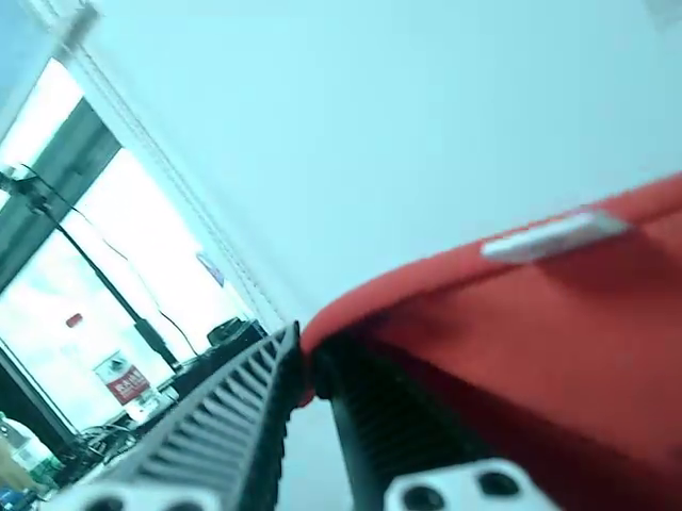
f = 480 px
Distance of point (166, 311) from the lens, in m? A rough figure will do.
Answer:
About 3.15 metres.
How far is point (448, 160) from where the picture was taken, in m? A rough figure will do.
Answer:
About 0.56 metres.
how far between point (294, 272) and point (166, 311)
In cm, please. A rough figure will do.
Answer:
About 270 centimetres.
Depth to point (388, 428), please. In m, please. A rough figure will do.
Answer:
About 0.09 metres.
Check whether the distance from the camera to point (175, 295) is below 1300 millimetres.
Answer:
No.
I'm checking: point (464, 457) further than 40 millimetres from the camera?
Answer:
Yes.
